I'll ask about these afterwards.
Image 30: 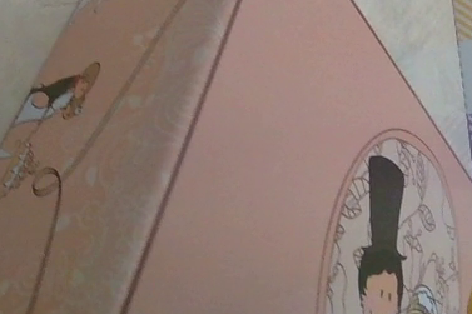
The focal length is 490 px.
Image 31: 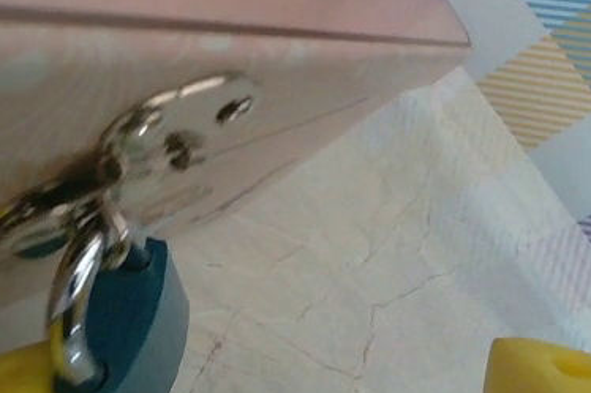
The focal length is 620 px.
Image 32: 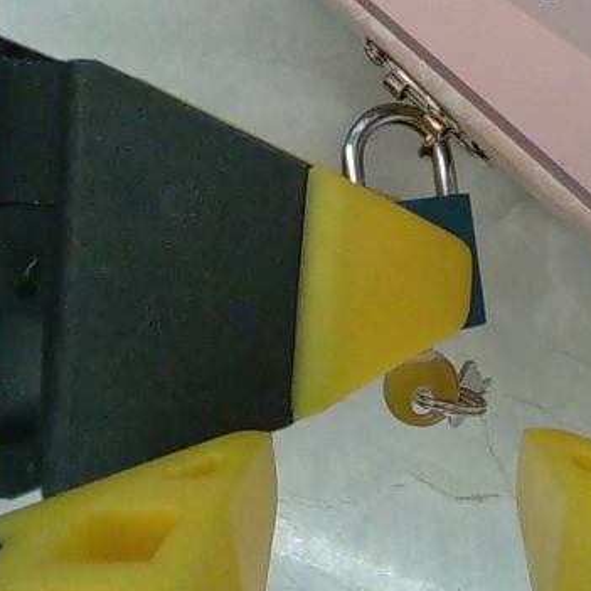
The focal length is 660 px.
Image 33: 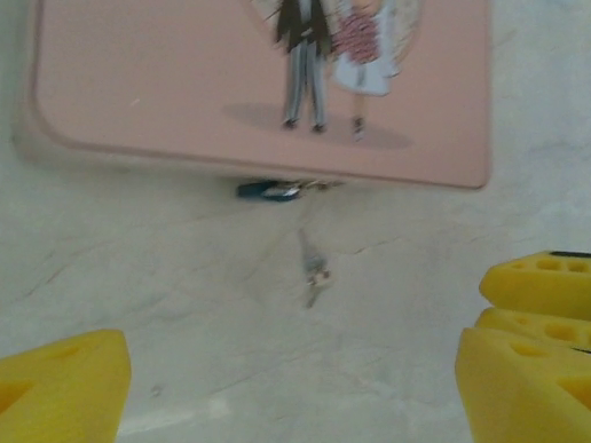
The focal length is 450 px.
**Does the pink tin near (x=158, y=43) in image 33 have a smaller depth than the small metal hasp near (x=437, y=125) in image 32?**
no

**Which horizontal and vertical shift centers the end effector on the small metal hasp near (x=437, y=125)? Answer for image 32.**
8 mm to the right / 35 mm up

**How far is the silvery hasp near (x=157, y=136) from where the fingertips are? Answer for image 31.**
41 mm

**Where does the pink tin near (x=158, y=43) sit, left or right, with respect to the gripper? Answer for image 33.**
left

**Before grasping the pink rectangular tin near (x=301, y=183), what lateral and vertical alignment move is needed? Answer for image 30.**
20 mm to the right / 2 mm up

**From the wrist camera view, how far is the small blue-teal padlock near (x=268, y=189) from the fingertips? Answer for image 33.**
143 mm

